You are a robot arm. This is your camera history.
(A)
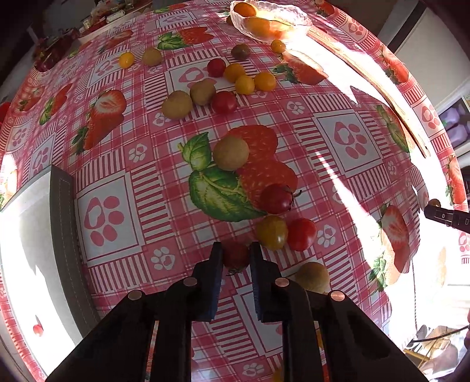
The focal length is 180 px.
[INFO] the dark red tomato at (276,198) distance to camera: 12.1 centimeters.
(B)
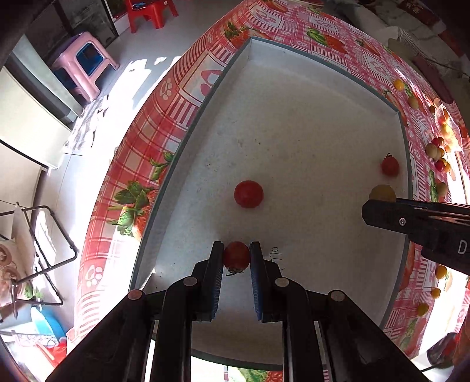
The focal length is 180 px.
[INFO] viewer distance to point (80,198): 67.2 centimeters.
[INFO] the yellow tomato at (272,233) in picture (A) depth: 11.8 centimeters.
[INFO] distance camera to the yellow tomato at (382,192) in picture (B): 10.7 centimeters.
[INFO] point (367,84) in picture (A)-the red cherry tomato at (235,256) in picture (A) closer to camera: The red cherry tomato at (235,256) in picture (A).
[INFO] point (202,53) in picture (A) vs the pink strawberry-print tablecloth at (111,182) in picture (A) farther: Point (202,53) in picture (A).
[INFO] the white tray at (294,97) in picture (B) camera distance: 16.1 centimeters.
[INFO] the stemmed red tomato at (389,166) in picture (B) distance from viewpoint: 14.0 centimeters.
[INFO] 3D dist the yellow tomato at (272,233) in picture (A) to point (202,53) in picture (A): 22.7 centimeters.
